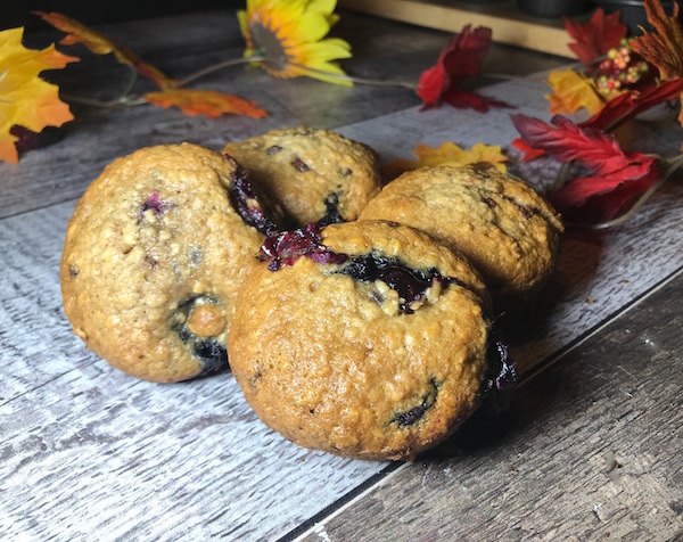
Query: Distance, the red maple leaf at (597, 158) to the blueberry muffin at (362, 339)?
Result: 15.3 centimetres
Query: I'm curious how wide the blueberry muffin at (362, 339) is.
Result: 7.2 centimetres
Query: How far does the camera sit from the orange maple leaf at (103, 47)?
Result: 45.8 centimetres
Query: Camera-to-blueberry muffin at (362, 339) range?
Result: 29.4 centimetres
